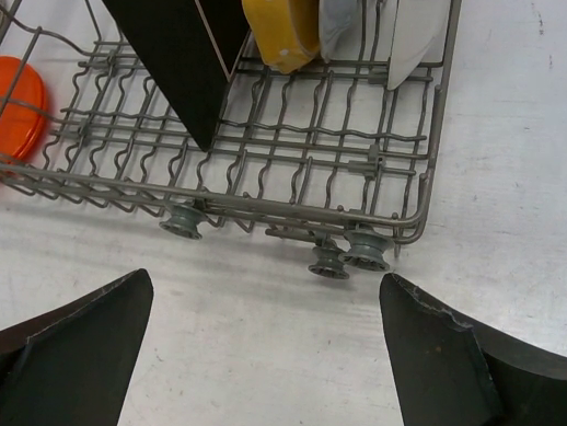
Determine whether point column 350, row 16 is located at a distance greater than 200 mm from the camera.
yes
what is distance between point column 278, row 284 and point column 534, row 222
about 19.1 cm
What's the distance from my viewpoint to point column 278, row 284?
about 33.3 cm
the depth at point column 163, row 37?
about 27.2 cm
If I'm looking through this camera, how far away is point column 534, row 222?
about 30.1 cm
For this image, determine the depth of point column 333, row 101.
about 37.5 cm
